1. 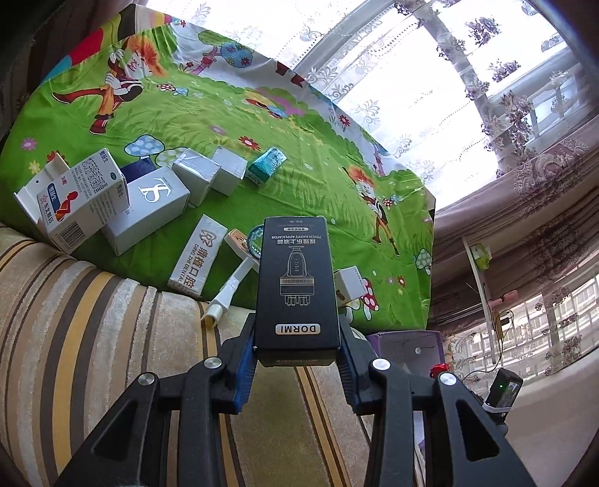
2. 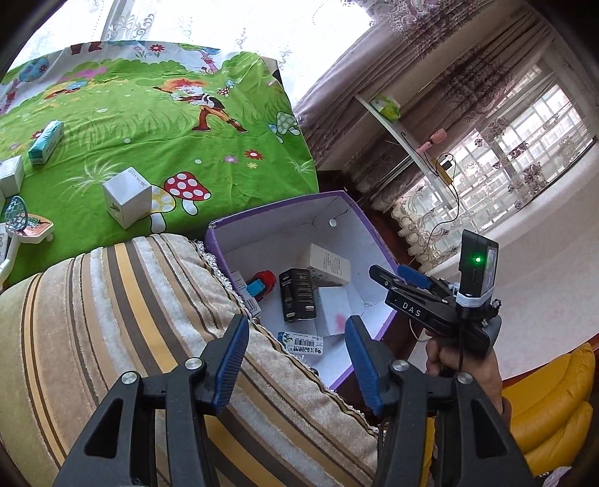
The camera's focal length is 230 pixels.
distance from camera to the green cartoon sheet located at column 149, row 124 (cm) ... 26.8
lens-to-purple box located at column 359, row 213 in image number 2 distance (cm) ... 44.4
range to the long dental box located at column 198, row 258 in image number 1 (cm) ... 19.5
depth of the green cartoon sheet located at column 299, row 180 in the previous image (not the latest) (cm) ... 37.3
